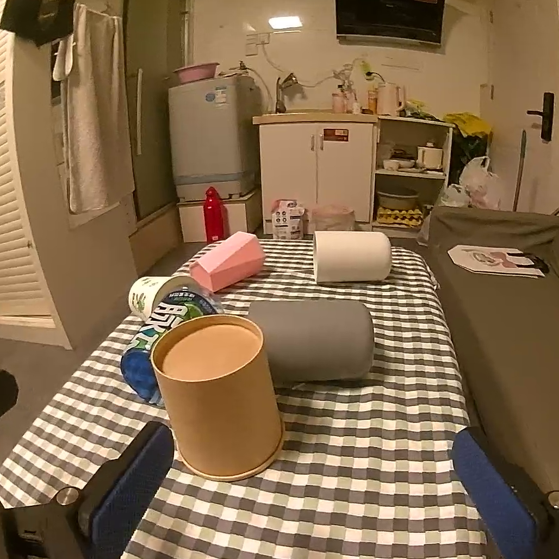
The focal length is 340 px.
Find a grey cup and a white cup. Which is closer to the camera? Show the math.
Grey cup: pixel (315, 339), depth ≈ 25.9 cm
White cup: pixel (352, 256), depth ≈ 42.6 cm
Comparison: 25.9 < 42.6
Closer to the camera: grey cup
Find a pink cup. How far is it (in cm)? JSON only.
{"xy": [228, 263], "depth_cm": 42.4}
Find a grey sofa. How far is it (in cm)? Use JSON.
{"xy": [528, 353], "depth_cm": 64.1}
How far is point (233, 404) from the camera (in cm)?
18.6
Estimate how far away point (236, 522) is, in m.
0.184
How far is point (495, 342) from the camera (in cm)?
68.2
